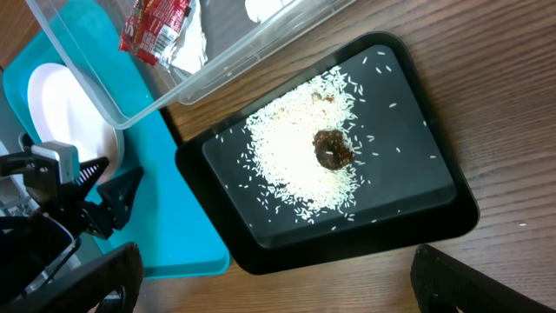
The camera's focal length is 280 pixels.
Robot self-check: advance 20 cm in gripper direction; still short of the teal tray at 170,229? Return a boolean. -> true
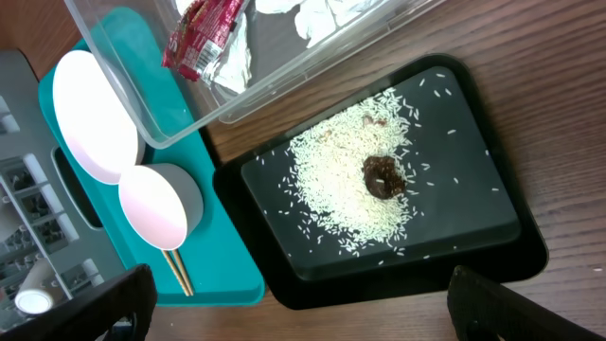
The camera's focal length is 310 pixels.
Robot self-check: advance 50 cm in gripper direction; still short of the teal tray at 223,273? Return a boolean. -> false
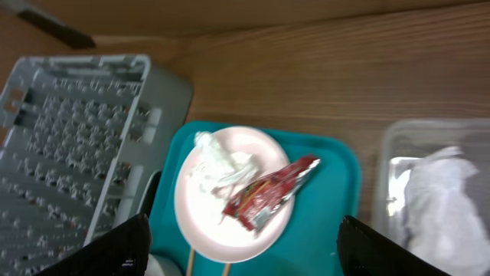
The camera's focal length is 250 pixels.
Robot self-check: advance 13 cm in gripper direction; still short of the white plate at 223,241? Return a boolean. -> true
